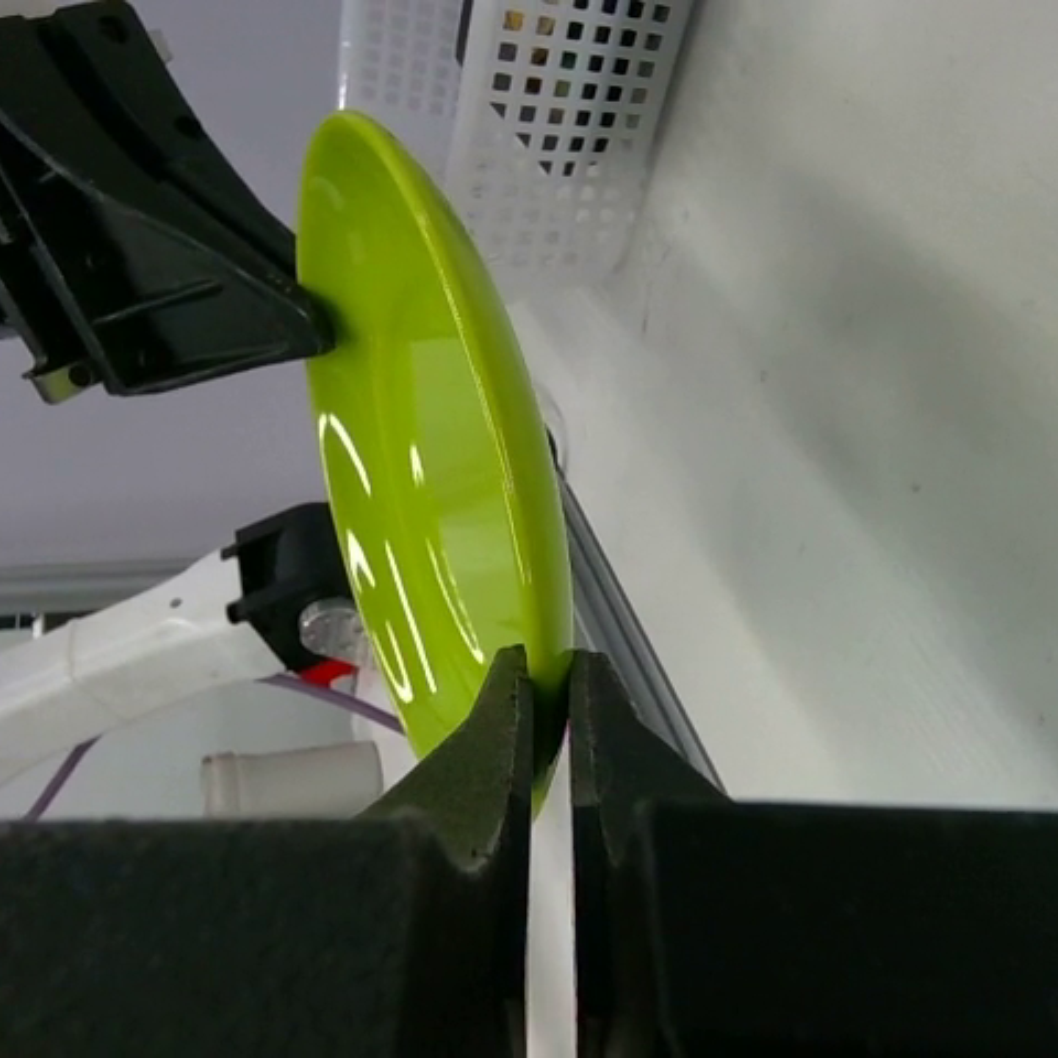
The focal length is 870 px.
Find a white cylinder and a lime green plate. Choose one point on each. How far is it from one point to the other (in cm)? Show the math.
White cylinder: at (325, 781), depth: about 93.1 cm
Lime green plate: at (439, 468), depth: about 21.2 cm
Offset in the image plane: about 36.0 cm
Depth offset = 93.1 - 21.2 = 71.9 cm
Distance = sqrt(offset in the image plane^2 + depth offset^2) = sqrt(36.0^2 + 71.9^2) = 80.4 cm
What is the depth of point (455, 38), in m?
0.504
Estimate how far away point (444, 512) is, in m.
0.215
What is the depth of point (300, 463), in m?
0.797
